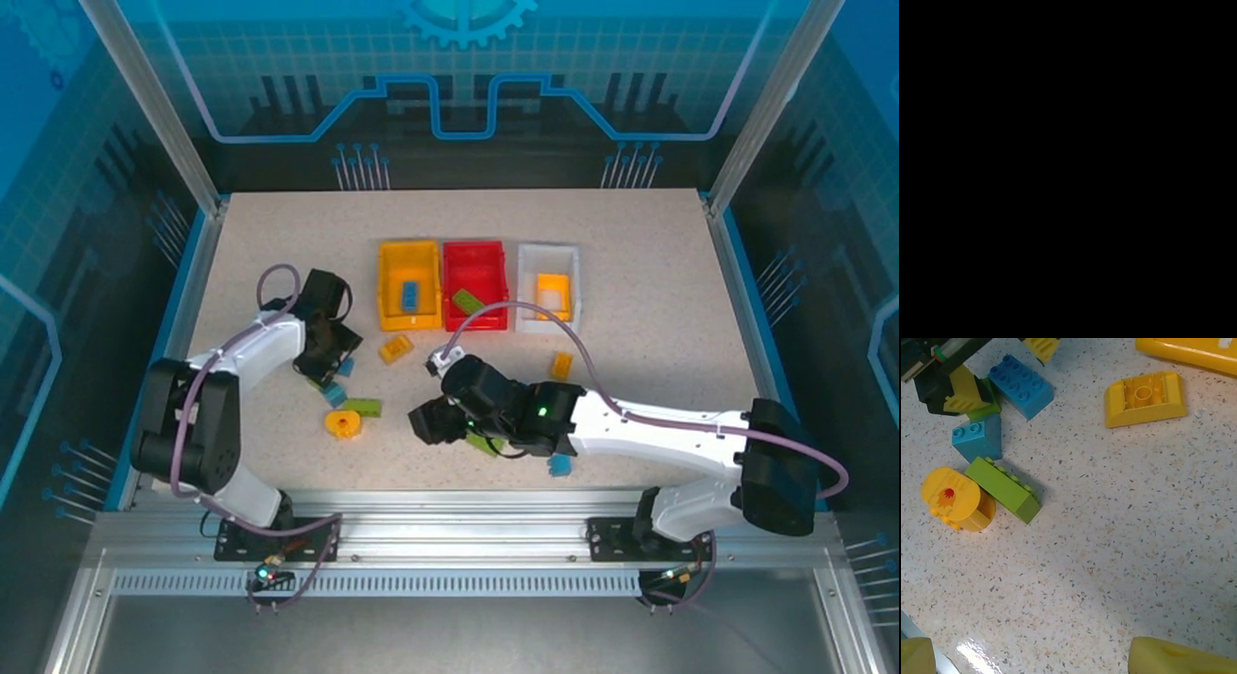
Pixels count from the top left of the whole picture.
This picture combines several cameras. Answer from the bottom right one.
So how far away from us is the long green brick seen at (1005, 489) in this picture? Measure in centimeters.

25.2

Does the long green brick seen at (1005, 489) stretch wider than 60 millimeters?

no

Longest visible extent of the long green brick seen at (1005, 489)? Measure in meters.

0.069

